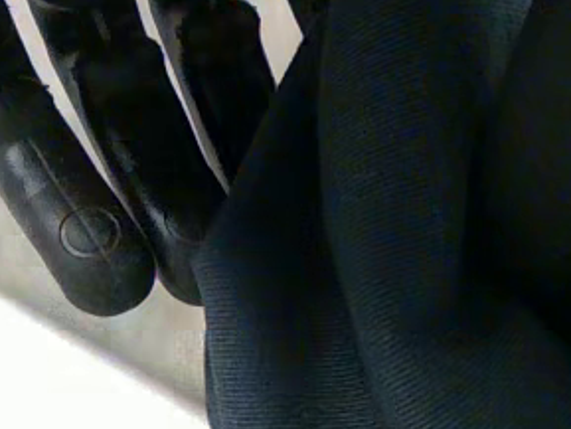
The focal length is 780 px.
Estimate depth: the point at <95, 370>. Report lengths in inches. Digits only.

20.6

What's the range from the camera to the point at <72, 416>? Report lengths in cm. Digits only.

49.1

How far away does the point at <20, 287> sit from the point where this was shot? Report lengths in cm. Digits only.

57.7

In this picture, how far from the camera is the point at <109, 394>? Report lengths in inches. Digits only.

20.2

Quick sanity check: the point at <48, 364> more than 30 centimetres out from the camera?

yes

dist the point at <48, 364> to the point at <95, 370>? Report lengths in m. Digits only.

0.032

